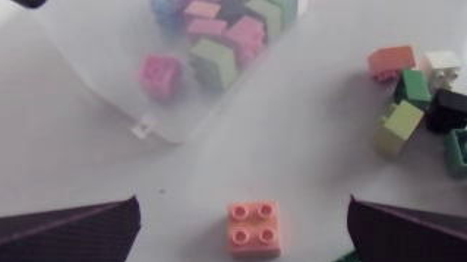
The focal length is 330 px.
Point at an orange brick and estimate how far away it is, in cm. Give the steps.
Pixel: (253, 230)
Edge pixels: (226, 229), (278, 229)
Apparent span = 278 − 226 = 52 px
Actual span ≈ 3.2 cm
Depth = focal length × actual span / apparent span = 330 × 3.2 / 52 = 20.3 cm
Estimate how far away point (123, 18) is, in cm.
14.1
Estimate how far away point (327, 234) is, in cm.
20.4
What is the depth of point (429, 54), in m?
0.246
